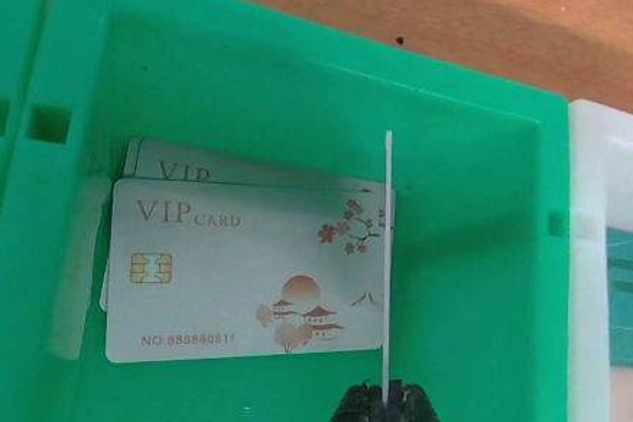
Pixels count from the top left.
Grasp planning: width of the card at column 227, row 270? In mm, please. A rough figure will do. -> 54
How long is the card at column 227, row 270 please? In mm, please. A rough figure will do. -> 86
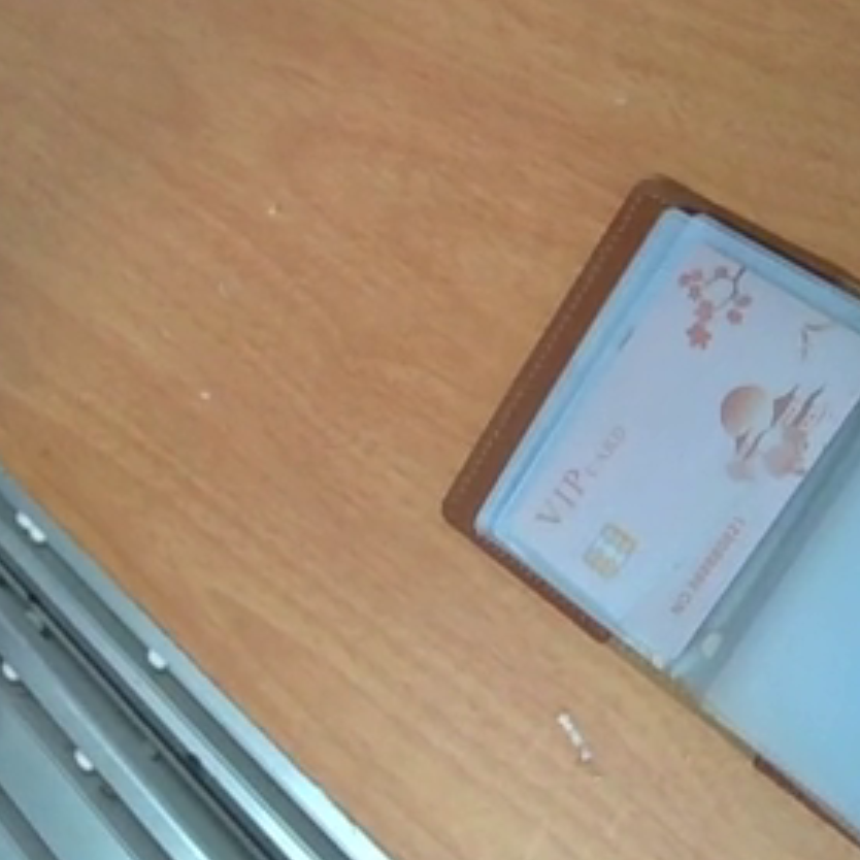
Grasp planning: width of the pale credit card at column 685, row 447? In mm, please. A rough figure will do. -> 56
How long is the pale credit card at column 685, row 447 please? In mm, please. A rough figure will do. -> 88
